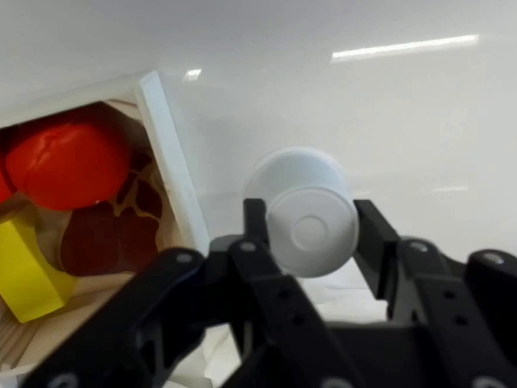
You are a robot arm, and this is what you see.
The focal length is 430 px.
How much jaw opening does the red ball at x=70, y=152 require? about 5.9 centimetres
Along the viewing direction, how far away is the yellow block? about 24.2 centimetres
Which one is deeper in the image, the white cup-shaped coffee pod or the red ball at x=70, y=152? the red ball
